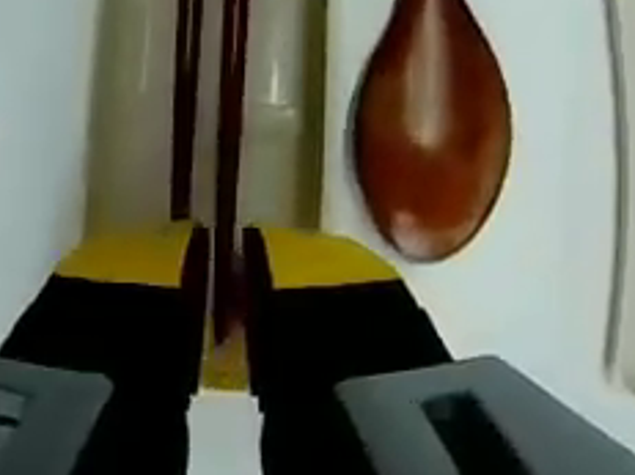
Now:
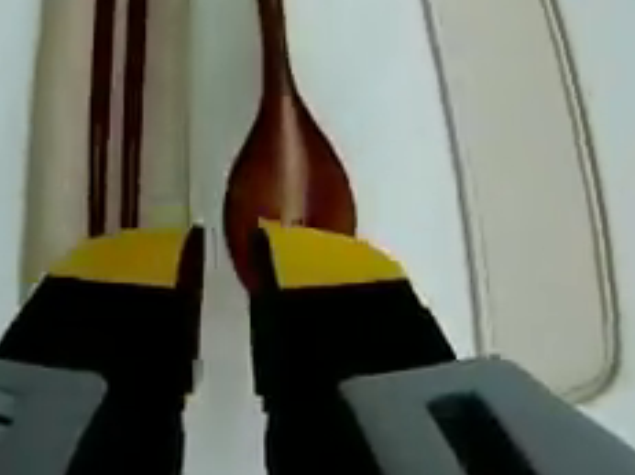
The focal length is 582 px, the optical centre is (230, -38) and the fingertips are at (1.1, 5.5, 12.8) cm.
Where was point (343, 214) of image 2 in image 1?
[495, 124]
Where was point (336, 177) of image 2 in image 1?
[487, 76]
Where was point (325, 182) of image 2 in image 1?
[473, 85]
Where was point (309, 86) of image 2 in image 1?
out of view
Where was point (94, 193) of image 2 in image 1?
[182, 93]
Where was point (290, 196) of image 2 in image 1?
[429, 103]
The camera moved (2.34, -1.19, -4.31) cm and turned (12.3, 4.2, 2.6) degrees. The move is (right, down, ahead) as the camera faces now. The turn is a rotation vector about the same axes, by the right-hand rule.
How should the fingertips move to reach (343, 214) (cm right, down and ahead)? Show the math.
Same point in image 1: (495, 124)
Lens distortion: too large to triangulate
Depth by eye ~ 16.2 cm
Right of the camera ~ 3.4 cm
Down from the camera ~ 7.6 cm
From the fingertips = (right, down, depth) - fingertips = (3.4, 7.6, 16.2) - (1.1, 5.5, 12.8) = (2.3, 2.1, 3.4) cm
Would closing now pinch that exact spot? no
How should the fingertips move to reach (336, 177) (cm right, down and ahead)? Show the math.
Same point in image 1: (487, 76)
Lens distortion: too large to triangulate
Depth by eye ~ 16.7 cm
Right of the camera ~ 3.2 cm
Down from the camera ~ 6.6 cm
From the fingertips = (right, down, depth) - fingertips = (3.2, 6.6, 16.7) - (1.1, 5.5, 12.8) = (2.1, 1.1, 3.9) cm
Would closing now pinch that exact spot? no
